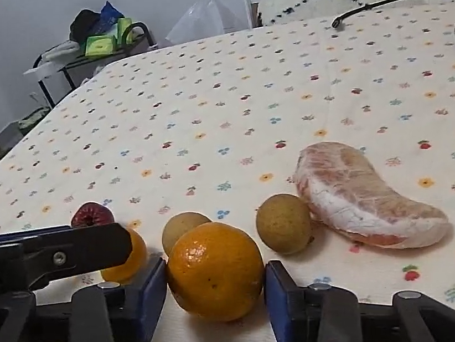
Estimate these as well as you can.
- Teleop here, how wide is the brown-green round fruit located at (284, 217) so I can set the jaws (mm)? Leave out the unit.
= 24
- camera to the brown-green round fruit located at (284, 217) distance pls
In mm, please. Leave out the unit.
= 173
